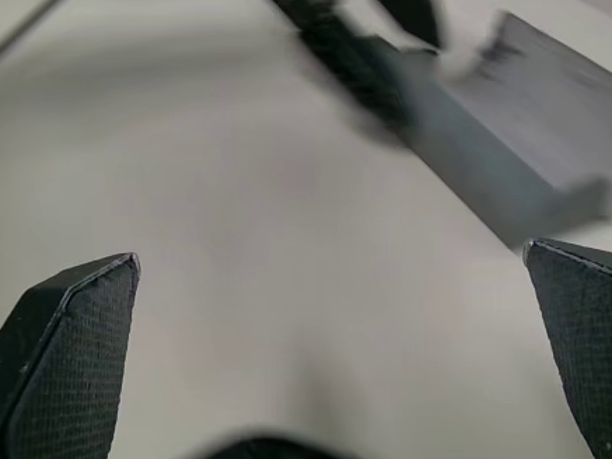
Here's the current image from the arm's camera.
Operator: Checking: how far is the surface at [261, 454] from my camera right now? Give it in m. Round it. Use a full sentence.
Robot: From the lens, the surface at [261, 454] is about 0.17 m away.
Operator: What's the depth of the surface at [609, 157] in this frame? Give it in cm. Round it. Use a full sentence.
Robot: Relative to the camera, the surface at [609, 157] sits at a depth of 31 cm.
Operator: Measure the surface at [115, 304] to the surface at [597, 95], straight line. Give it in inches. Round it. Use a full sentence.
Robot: The 3D distance between the surface at [115, 304] and the surface at [597, 95] comes to 12 in.
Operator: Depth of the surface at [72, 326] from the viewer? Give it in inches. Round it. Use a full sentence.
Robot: From where the picture was taken, the surface at [72, 326] is about 3 in away.
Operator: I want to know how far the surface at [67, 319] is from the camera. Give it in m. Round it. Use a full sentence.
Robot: The surface at [67, 319] appears at a camera distance of 0.07 m.
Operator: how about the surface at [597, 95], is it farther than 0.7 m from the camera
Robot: No
